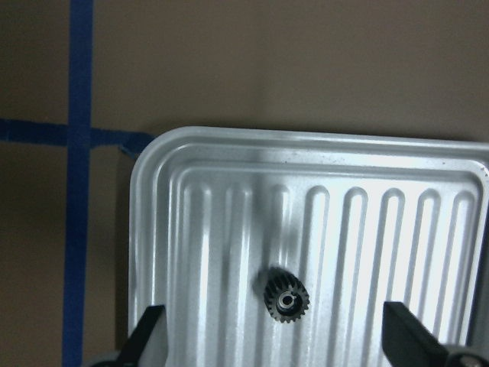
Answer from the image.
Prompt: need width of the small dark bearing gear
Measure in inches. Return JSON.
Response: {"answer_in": 0.8}

